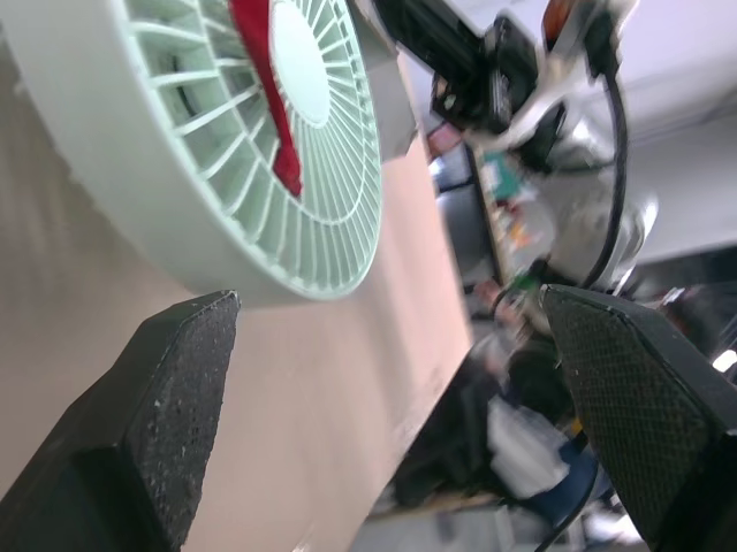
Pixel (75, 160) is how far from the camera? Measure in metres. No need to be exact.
around 0.08 m
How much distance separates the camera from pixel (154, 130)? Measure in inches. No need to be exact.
around 3 in
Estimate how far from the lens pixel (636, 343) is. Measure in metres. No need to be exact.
around 0.07 m
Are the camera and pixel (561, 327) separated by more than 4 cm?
yes
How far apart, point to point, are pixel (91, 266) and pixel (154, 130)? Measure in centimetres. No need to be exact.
around 10 cm
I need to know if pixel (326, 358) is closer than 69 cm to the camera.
yes
